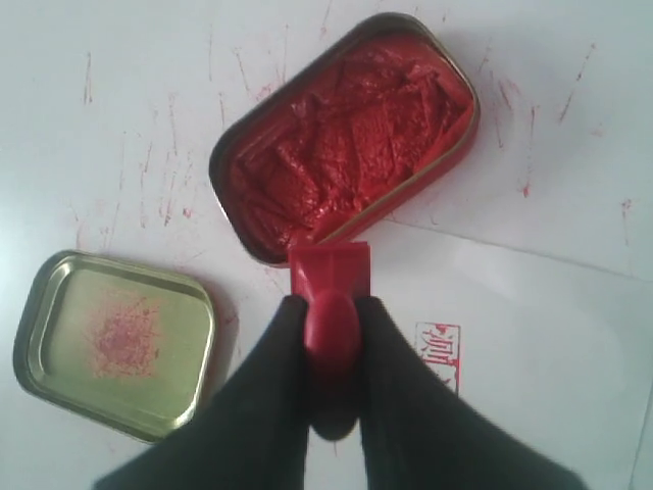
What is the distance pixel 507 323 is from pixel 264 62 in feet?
0.619

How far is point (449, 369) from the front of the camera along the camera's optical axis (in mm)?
218

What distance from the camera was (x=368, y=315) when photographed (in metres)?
0.107

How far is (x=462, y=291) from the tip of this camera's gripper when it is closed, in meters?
0.119

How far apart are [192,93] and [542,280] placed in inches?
8.52

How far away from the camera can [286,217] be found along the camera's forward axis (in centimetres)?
25.2

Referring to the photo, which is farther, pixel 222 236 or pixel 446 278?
pixel 222 236

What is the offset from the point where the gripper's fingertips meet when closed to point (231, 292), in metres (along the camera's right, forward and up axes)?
(-0.051, 0.144, -0.002)

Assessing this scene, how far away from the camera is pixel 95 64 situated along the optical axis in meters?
0.332

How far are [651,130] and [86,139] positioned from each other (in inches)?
12.12

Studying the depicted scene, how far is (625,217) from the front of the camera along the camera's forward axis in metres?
0.207

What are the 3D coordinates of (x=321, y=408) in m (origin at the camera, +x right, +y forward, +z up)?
(-0.001, 0.102, -0.037)

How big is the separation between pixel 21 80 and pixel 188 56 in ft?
0.446

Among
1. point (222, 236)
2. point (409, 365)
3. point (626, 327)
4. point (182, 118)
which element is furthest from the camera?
point (182, 118)

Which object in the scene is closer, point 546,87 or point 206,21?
point 546,87

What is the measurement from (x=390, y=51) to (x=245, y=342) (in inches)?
6.35

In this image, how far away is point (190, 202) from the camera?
28.5 cm

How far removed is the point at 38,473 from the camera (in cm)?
28.3

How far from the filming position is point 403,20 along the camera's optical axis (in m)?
0.237

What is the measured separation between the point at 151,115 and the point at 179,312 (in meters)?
0.122

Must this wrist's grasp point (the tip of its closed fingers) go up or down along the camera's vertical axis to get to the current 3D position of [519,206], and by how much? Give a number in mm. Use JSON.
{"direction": "up", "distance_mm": 42}

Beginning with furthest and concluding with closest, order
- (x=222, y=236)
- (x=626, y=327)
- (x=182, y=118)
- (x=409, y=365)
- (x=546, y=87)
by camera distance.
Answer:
(x=182, y=118) → (x=222, y=236) → (x=546, y=87) → (x=626, y=327) → (x=409, y=365)

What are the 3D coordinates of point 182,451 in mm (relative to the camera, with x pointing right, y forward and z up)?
(-18, 64, -29)

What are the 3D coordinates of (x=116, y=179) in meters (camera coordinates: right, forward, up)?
(-0.126, 0.307, 0.028)

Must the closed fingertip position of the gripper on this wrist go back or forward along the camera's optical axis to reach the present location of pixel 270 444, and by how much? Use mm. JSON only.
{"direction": "back", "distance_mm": 54}

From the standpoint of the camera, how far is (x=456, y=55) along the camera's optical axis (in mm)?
248

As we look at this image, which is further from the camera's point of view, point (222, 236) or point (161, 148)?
point (161, 148)
